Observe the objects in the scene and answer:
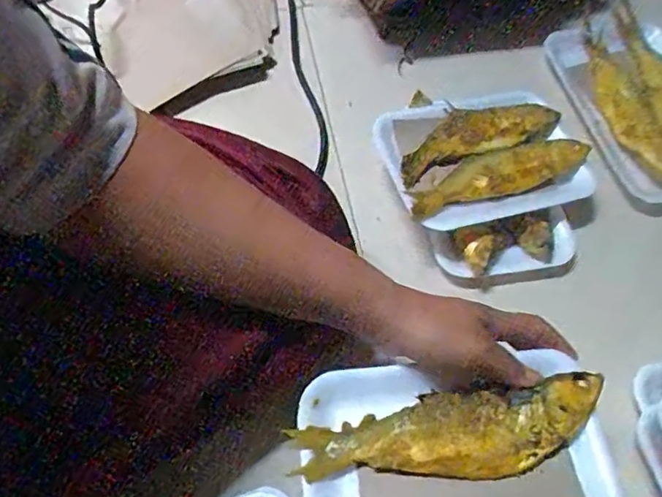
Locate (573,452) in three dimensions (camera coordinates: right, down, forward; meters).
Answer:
(0.155, 0.130, 0.352)

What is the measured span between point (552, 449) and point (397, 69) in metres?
0.47

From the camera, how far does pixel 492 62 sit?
0.66 meters

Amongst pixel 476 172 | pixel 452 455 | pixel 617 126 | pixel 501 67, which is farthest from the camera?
pixel 501 67

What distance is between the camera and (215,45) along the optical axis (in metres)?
0.60

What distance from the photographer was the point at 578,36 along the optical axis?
63.4cm

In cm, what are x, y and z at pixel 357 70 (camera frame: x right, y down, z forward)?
(3.5, -23.2, 71.9)

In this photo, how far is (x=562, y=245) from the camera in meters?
0.49

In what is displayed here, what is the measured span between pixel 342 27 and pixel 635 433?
1.802 feet

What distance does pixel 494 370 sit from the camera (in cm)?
35.1

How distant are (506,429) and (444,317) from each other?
0.08 m

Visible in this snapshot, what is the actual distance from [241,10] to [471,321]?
0.45 metres

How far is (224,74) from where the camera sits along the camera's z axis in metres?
0.61

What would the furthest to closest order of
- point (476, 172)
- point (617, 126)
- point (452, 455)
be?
point (617, 126), point (476, 172), point (452, 455)

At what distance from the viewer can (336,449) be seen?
0.33 metres

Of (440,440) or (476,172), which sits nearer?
(440,440)

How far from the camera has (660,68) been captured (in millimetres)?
614

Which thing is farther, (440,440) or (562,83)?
(562,83)

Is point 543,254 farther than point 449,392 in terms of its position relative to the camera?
Yes

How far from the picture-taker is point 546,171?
0.51 meters

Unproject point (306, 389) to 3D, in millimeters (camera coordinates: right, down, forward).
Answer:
(-15, 86, 338)

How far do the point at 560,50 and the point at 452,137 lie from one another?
0.815 ft

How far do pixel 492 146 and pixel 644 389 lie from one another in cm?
23.5
